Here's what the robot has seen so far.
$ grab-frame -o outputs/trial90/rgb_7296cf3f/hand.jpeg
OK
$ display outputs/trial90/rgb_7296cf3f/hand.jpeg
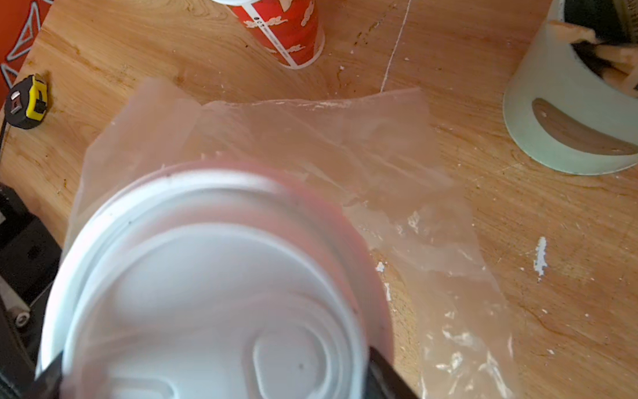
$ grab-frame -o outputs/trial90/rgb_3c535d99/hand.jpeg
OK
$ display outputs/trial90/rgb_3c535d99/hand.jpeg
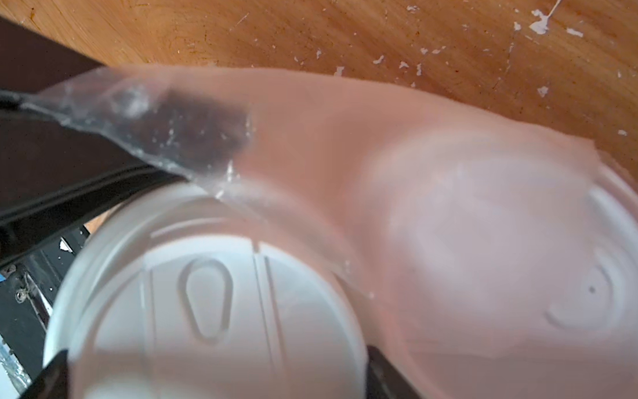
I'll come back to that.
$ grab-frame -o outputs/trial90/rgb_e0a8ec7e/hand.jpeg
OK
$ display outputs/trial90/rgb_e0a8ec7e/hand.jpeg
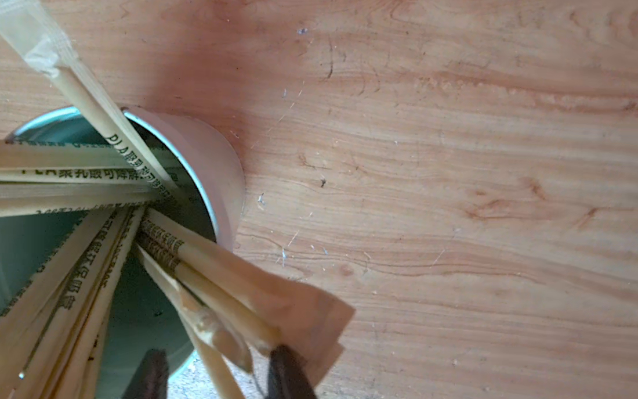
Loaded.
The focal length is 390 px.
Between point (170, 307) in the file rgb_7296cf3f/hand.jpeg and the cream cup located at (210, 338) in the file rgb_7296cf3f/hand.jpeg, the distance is 12 mm.
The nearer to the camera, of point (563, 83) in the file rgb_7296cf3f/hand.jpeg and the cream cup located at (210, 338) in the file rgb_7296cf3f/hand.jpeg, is the cream cup located at (210, 338) in the file rgb_7296cf3f/hand.jpeg.
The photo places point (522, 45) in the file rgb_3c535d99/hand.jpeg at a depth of 310 mm.
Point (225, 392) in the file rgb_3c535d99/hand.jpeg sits 87 mm from the camera.
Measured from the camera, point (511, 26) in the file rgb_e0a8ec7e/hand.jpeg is 300 mm away.
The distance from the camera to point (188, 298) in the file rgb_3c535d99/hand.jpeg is 87 mm.
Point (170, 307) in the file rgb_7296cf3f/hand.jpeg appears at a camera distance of 89 mm.
